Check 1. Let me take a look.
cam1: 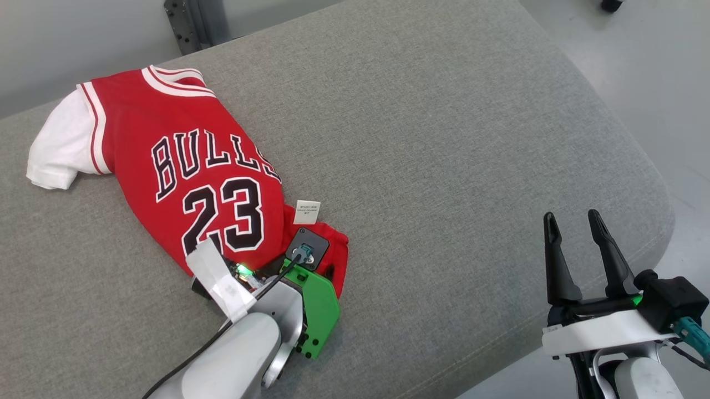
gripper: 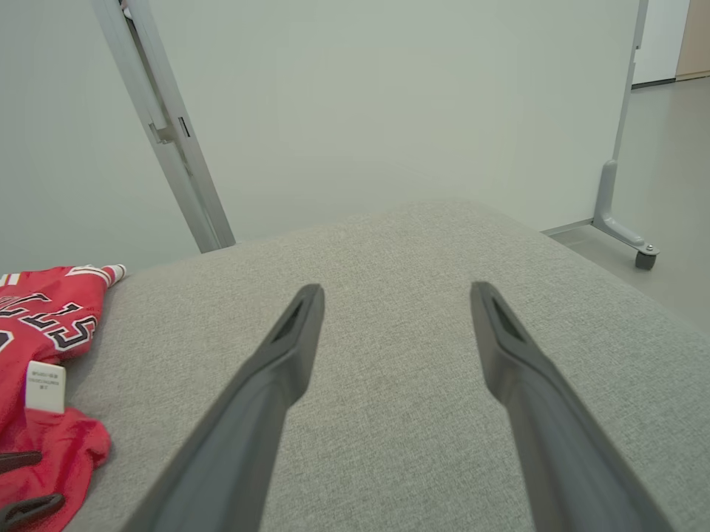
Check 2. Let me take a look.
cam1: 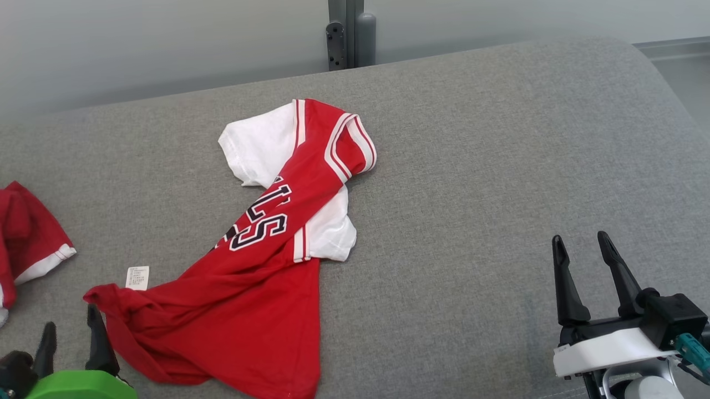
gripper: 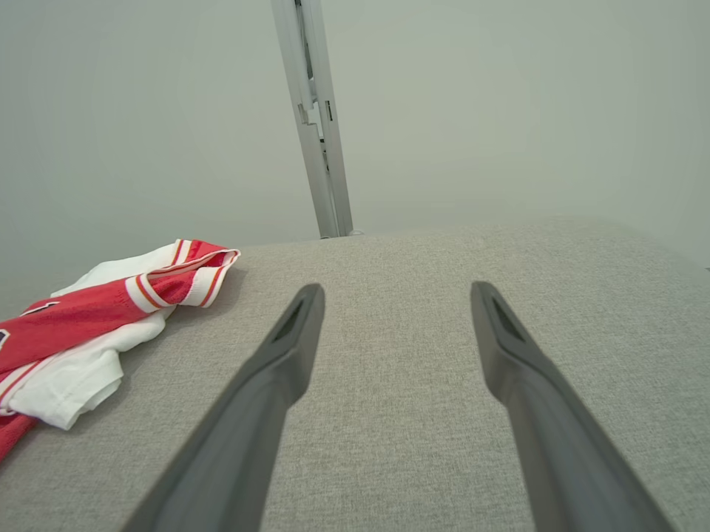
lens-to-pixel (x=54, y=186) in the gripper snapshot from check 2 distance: 777mm
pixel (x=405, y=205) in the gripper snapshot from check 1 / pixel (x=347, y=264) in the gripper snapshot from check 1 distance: 190mm
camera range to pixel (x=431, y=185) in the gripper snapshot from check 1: 841mm
